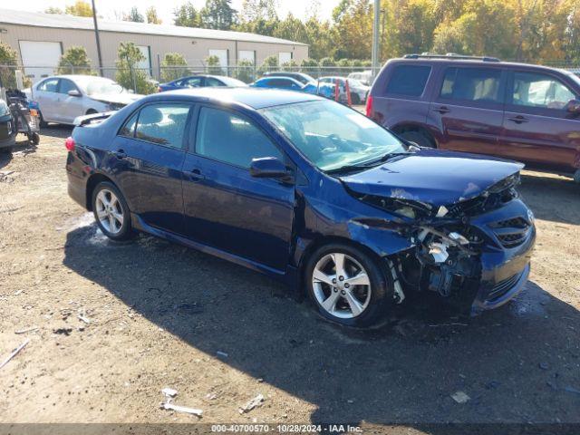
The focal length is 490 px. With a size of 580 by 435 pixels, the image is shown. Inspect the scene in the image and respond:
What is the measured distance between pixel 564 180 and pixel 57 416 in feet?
28.1

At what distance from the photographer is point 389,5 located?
51719 millimetres

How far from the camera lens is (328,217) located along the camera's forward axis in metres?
3.57

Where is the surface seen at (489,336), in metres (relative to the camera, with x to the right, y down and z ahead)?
(1.48, 0.88, 3.60)

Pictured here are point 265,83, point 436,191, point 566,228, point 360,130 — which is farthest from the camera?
point 265,83

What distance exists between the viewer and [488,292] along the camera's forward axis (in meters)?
3.34

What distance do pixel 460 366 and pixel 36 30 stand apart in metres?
36.5

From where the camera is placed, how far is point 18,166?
9273 millimetres

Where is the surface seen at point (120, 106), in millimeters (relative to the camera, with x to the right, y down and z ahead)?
(-4330, -2844, 12461)

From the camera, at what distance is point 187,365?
10.8ft

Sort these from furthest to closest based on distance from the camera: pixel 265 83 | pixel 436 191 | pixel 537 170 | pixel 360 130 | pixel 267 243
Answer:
1. pixel 265 83
2. pixel 537 170
3. pixel 360 130
4. pixel 267 243
5. pixel 436 191

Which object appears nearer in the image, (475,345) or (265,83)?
(475,345)

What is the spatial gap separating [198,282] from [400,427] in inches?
92.6

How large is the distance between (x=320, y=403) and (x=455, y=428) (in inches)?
30.4

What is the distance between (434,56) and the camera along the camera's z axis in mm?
8172

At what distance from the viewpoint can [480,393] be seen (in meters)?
3.00

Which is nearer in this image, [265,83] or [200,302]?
[200,302]

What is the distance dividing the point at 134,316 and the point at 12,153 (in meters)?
8.20

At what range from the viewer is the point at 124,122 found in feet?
16.6

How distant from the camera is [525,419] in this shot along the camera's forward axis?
2793mm

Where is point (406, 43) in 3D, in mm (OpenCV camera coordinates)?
(11081, -16514, 46281)

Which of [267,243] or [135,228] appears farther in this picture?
[135,228]

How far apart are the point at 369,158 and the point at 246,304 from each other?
5.36ft
